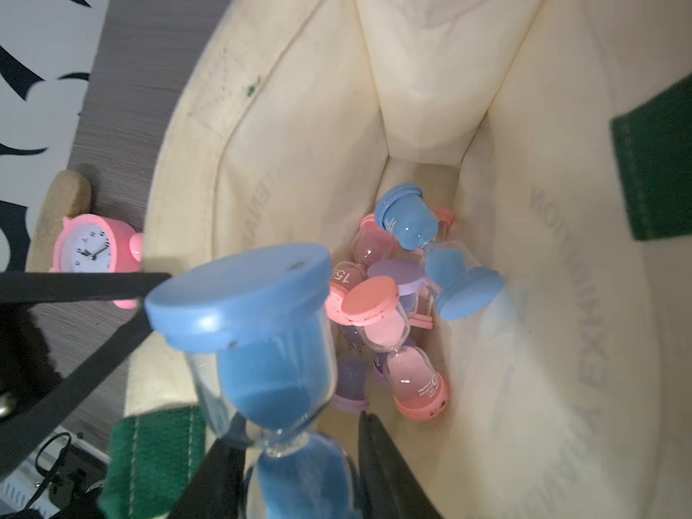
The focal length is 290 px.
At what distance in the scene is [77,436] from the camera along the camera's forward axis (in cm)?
35.2

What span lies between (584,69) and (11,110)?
631 millimetres

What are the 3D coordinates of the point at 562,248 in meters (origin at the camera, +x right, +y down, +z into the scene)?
(0.094, -0.005, 0.141)

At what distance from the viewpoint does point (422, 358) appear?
0.225m

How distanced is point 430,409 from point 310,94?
0.210 meters

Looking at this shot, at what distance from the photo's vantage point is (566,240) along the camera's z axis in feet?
0.452

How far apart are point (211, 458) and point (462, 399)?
0.191 m

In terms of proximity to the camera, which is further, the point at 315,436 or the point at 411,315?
the point at 411,315

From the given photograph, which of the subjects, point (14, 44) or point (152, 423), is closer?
point (152, 423)

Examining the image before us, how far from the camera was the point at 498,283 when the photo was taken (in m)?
0.198

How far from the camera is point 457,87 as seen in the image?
0.552 feet

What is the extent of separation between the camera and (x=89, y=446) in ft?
1.146

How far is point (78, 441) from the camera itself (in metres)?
0.352

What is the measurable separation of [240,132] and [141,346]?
101mm

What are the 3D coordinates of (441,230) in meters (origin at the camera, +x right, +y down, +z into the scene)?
(0.080, -0.023, 0.263)

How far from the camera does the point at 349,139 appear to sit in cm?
20.7

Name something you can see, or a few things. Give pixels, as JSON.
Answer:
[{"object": "blue plastic hourglass", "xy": [267, 355]}]
